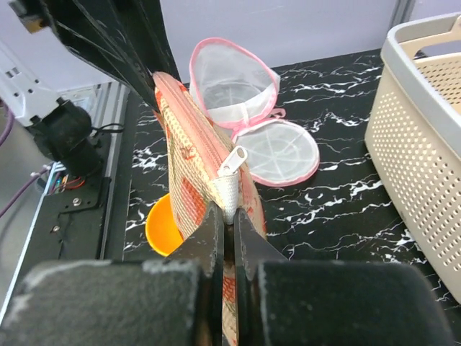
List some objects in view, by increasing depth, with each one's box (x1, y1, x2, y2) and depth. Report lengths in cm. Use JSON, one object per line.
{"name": "beige plastic laundry basket", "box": [365, 13, 461, 302], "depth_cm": 34.9}
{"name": "yellow bowl", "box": [146, 193, 183, 257], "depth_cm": 40.8}
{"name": "white mesh laundry bag", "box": [189, 37, 319, 187], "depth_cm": 62.8}

